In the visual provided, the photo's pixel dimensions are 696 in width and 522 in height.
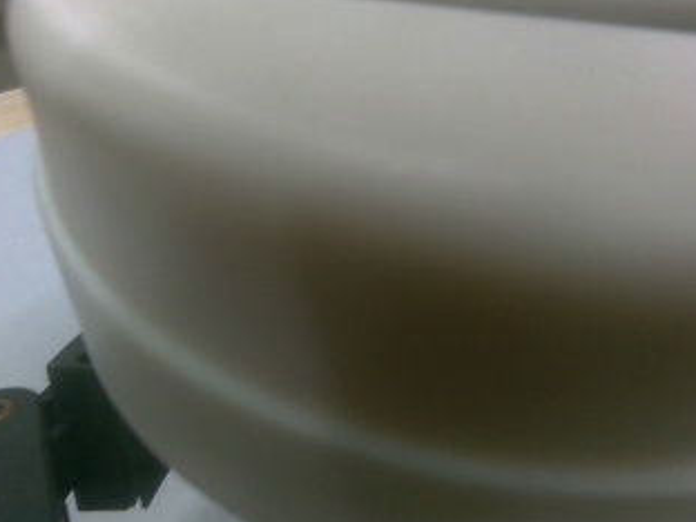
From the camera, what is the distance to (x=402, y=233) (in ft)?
0.24

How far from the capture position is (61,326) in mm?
153

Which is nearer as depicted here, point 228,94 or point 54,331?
point 228,94

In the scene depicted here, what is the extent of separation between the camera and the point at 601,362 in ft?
0.21

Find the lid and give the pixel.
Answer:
(424, 219)

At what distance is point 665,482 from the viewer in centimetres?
6.3

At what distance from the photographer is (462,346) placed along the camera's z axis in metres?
0.06

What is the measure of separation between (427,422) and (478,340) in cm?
1.3

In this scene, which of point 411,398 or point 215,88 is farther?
point 215,88

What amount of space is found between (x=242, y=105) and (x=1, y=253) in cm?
13.6

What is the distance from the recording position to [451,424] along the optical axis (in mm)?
60

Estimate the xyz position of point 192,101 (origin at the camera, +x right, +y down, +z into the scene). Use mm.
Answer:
(-31, -32, 96)

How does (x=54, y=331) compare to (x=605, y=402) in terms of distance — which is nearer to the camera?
(x=605, y=402)

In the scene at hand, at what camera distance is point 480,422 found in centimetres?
6.1

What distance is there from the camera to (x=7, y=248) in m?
0.18

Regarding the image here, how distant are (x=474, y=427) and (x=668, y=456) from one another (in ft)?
0.09

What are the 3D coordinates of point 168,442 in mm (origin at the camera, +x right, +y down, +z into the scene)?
(-23, 24, 62)
